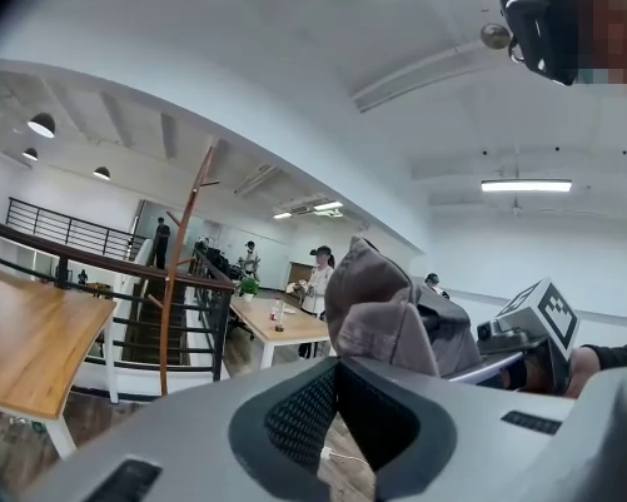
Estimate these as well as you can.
Between pixel <343, 148> and pixel <240, 153>, how much farther out is the latter in cm? Answer in JSON.
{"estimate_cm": 203}
Between pixel <458, 169> and pixel <180, 214>, how much farther out is the latter in cm? Answer in JSON.
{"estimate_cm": 343}
Between pixel <499, 346> and pixel <264, 144>, how much farther out is the latter in cm? Answer in JSON.
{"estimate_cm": 141}
Between pixel <284, 100> and pixel <499, 346>, how far is it in cm? Answer in JSON.
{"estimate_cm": 225}
In this picture, how far from the camera is pixel <284, 100> in cm? Answer in JSON.
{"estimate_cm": 164}
How much distance lies between pixel <240, 153> and pixel <264, 144>, point to point in cm? Answer in JSON.
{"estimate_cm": 321}
